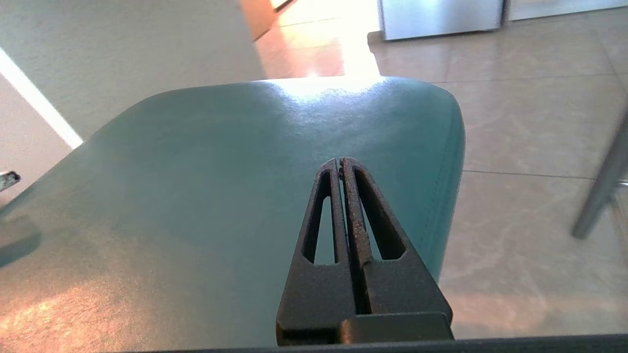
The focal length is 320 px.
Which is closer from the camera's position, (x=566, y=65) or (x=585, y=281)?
(x=585, y=281)

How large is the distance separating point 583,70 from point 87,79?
168.5 centimetres

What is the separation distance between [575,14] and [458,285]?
5.679 ft

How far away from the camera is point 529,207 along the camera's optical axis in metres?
0.864

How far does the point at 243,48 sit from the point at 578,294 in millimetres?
1055

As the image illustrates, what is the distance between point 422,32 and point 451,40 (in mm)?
175

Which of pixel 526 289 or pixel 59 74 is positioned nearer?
pixel 59 74

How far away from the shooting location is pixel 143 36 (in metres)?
0.661

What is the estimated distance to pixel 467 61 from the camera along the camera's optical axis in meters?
1.559

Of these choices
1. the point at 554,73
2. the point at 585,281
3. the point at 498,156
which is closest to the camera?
the point at 585,281

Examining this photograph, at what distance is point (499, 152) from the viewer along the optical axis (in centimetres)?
104.3

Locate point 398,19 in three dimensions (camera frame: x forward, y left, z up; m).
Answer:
(1.851, -0.484, 0.931)

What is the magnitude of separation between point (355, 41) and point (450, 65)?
0.772 meters

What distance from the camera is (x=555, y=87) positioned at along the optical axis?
123.4cm

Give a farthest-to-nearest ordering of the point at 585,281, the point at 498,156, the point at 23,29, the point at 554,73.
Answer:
the point at 554,73 → the point at 498,156 → the point at 585,281 → the point at 23,29

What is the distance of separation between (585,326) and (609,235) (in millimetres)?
265

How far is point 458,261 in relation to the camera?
79.5cm

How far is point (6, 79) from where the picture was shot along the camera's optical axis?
1.722ft

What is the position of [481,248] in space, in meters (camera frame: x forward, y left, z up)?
(0.808, -0.424, -0.182)

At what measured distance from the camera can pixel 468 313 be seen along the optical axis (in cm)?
70.0

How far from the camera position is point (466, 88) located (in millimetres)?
1372

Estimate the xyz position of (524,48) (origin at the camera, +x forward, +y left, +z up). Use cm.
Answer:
(151.7, -100.9, 62.8)

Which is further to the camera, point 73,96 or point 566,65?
point 566,65
